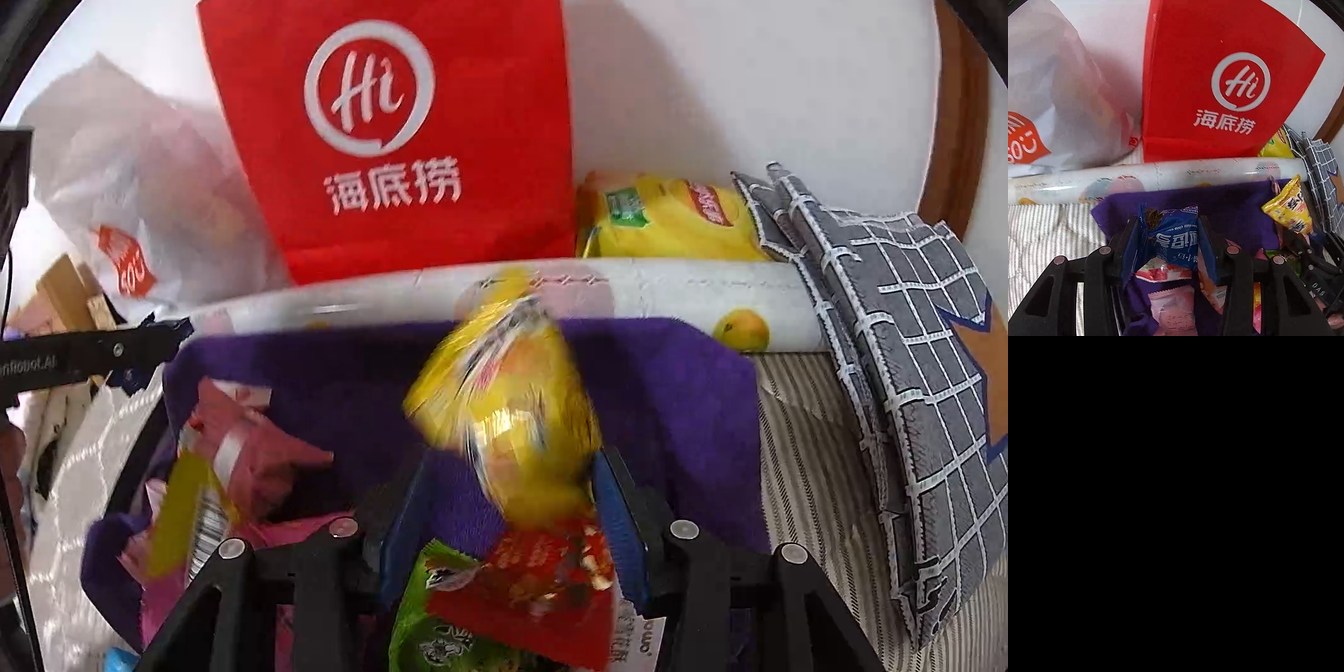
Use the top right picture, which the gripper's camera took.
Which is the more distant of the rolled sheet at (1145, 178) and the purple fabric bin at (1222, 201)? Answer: the purple fabric bin
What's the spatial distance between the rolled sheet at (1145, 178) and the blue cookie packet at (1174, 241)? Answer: 9.5 centimeters
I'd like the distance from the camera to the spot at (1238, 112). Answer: 19.8 centimeters
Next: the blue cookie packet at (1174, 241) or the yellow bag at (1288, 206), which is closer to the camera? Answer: the blue cookie packet
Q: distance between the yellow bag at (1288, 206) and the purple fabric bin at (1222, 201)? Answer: 9.7 centimeters
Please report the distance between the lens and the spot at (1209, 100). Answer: 18.2 centimeters
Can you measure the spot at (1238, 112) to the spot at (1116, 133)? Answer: 17.1 centimeters
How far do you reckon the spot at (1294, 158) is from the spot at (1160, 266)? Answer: 36.5 centimeters
